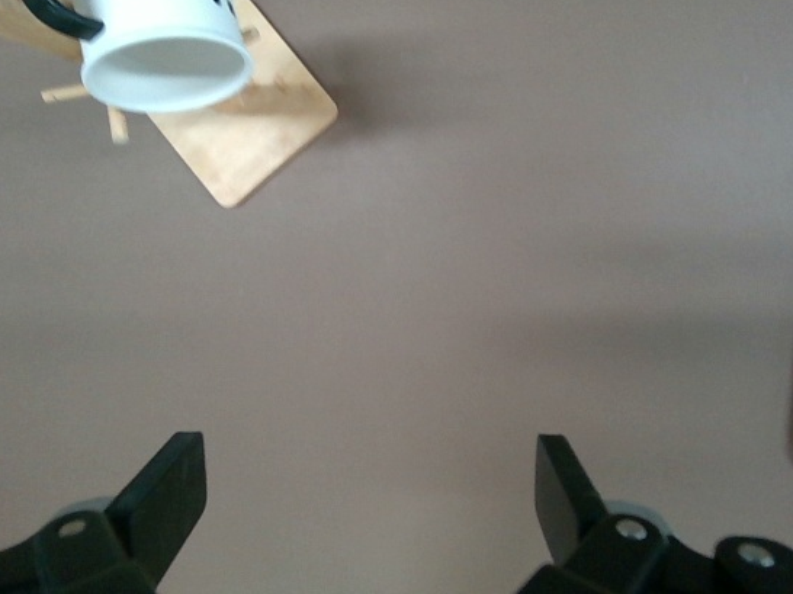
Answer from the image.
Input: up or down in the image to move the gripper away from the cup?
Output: down
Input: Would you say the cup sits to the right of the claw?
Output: no
